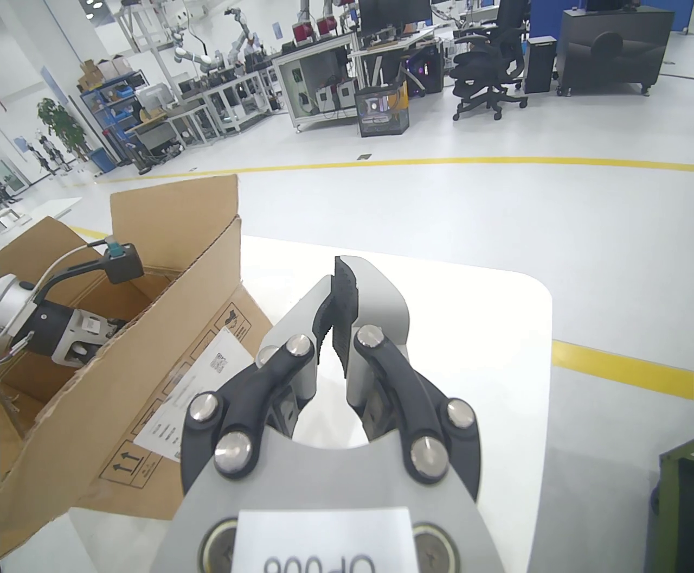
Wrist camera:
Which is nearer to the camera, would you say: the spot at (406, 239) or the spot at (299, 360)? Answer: spot at (299, 360)
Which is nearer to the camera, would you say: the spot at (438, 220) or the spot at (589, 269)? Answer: spot at (589, 269)
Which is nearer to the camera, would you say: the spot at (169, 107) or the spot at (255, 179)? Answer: spot at (255, 179)
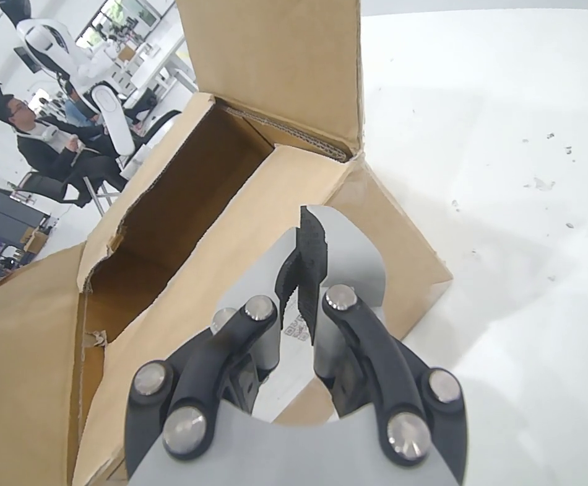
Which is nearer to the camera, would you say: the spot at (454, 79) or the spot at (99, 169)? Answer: spot at (454, 79)
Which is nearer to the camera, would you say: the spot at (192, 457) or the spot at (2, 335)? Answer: spot at (192, 457)
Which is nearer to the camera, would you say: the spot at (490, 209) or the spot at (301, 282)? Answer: spot at (301, 282)
